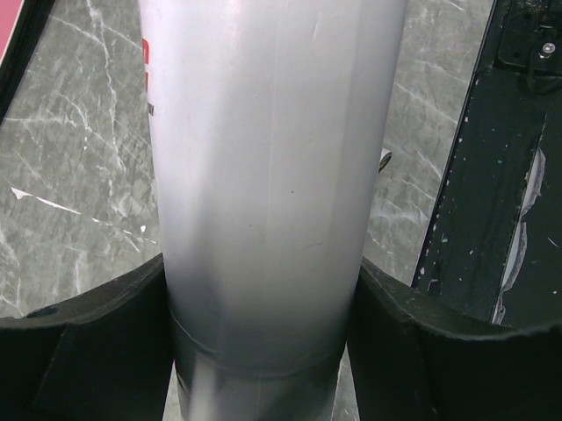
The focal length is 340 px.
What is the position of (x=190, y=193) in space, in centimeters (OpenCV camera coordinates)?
(-2.0, -0.4, 7.8)

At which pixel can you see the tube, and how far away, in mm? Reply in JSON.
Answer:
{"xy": [263, 175], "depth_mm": 72}

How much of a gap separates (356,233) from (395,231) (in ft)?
0.74

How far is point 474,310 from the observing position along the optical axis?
0.27 m

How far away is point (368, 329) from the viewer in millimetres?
99

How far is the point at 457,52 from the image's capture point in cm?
32.1

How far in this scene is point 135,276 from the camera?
103 millimetres

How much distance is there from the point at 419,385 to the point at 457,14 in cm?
37.7

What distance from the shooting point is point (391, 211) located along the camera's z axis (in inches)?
11.89

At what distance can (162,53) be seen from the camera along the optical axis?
70 millimetres

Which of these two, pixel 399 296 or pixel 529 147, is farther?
pixel 529 147

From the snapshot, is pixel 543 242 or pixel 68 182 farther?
pixel 68 182

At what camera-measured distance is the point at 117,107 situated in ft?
1.24

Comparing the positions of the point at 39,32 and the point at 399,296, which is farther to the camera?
the point at 39,32

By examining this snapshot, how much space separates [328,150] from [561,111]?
32.4 centimetres

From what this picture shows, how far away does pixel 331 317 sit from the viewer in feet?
0.31

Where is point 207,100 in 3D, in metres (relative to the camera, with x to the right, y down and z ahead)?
(-0.014, -0.023, 0.069)

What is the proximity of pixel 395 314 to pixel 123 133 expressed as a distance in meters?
0.37
